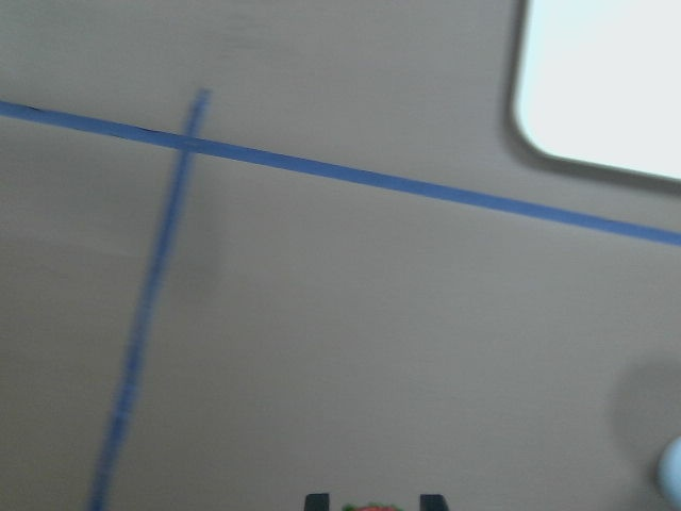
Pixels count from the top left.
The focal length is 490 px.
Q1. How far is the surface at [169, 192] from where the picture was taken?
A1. 33.0 cm

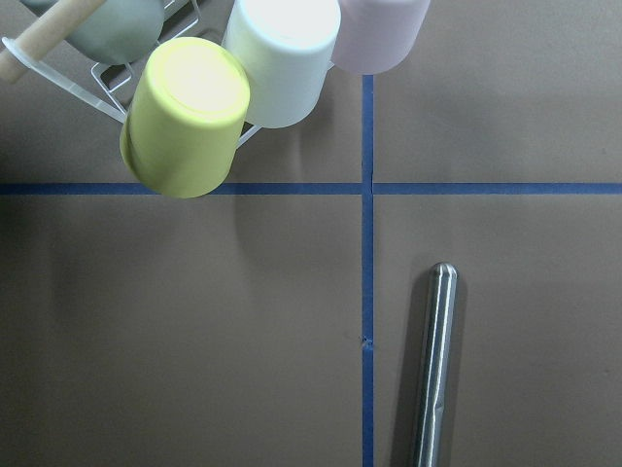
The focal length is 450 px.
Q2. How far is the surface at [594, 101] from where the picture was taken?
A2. 39.1 cm

